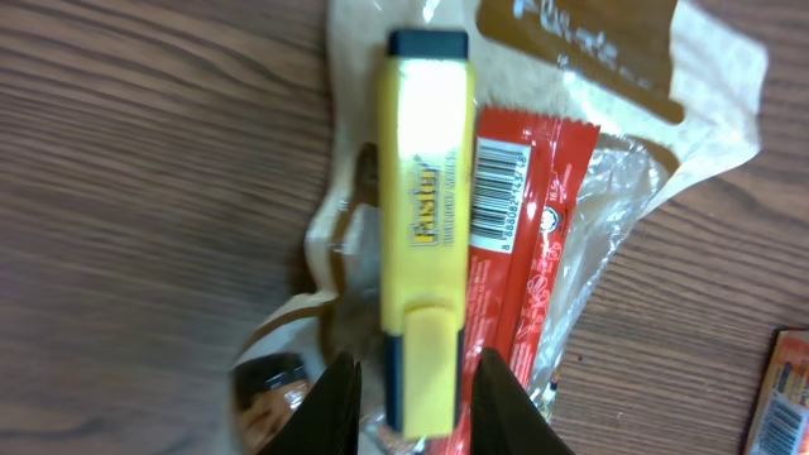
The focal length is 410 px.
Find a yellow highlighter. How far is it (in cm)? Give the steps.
Position in the image: (427, 76)
Edges: (383, 233), (468, 233)
Span in the image = 468 - 383 = 85 px
True span ~ 2.3 cm
Distance = focal length * true span / span in the image = 410 * 2.3 / 85 = 11.1 cm
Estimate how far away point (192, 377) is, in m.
0.169
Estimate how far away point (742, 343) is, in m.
0.188
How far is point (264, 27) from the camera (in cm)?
14.3
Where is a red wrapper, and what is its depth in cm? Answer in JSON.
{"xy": [535, 147], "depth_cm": 12.0}
